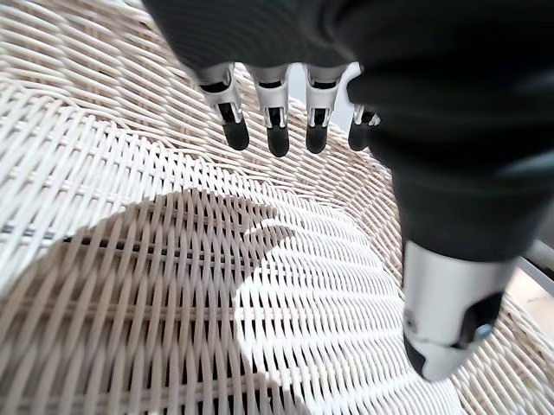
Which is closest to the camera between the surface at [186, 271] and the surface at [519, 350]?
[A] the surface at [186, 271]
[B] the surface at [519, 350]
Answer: A
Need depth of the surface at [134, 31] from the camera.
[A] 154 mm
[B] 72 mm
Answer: A
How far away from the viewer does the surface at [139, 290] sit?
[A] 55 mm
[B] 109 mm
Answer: B
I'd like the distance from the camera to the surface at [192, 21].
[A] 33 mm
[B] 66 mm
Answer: B
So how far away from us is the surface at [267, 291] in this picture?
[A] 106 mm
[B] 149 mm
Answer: B
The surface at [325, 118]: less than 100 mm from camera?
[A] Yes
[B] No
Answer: B
